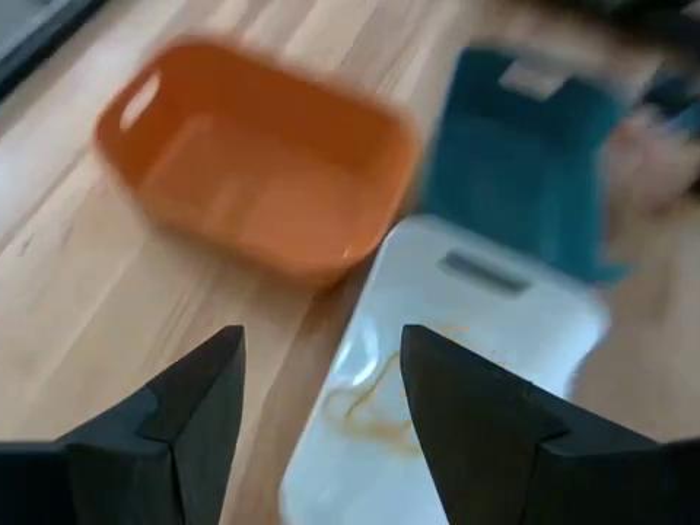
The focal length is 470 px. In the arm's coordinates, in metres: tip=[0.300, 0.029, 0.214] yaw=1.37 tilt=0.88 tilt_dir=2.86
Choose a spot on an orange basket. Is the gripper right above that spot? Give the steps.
Orange basket: pixel (261, 158)
Where the gripper would land: (271, 471)
Gap right in the picture ≈ -0.012 m
Gap up in the picture ≈ 0.250 m
Picture right, in the arm's axes = (cos(yaw), sin(yaw)) = (cos(1.37), sin(1.37)) = (0.199, 0.980)
Picture up, in the arm's axes = (-sin(yaw), cos(yaw)) = (-0.980, 0.199)
Move = gap right · picture right + gap up · picture up = -0.012 · (0.199, 0.980) + 0.250 · (-0.980, 0.199) = (-0.247, 0.038) m
Goal = tip + move = (0.300, 0.029) + (-0.247, 0.038) = (0.053, 0.067) m
Distance to move = √((-0.247)² + 0.038²) = 0.250 m
Lined up (within 0.02 m)? 0.250 ≥ 0.02, so no
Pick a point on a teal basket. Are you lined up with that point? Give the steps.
Teal basket: pixel (511, 187)
Where the gripper would land: (271, 471)
Gap right in the picture ≈ 0.214 m
Gap up in the picture ≈ 0.236 m
Picture right, in the arm's axes = (cos(yaw), sin(yaw)) = (cos(1.37), sin(1.37)) = (0.199, 0.980)
Picture up, in the arm's axes = (-sin(yaw), cos(yaw)) = (-0.980, 0.199)
Move = gap right · picture right + gap up · picture up = 0.214 · (0.199, 0.980) + 0.236 · (-0.980, 0.199) = (-0.189, 0.257) m
Goal = tip + move = (0.300, 0.029) + (-0.189, 0.257) = (0.111, 0.286) m
Distance to move = √((-0.189)² + 0.257²) = 0.319 m
Lined up (within 0.02 m)? 0.319 ≥ 0.02, so no
